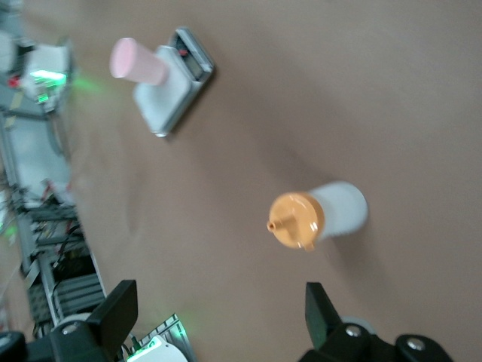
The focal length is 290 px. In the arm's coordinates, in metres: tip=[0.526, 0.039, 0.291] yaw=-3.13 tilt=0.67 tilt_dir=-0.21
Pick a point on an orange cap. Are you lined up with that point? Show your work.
Orange cap: at (297, 215)
Going straight down, the gripper lands at: (364, 227)
Gap right in the image ≈ -0.021 m
Gap up in the image ≈ 0.028 m
Image right, in the arm's axes = (cos(yaw), sin(yaw)) = (cos(-3.13), sin(-3.13)) = (-1.000, -0.012)
Image up, in the arm's axes = (-sin(yaw), cos(yaw)) = (0.012, -1.000)
Move = gap right · image right + gap up · image up = -0.021 · (-1.000, -0.012) + 0.028 · (0.012, -1.000) = (0.021, -0.028) m
New position = tip + move = (0.526, 0.039) + (0.021, -0.028) = (0.547, 0.011) m
Length of the move = √(0.021² + (-0.028)²) = 0.035 m
Lined up (within 0.02 m)? 0.035 ≥ 0.02, so no
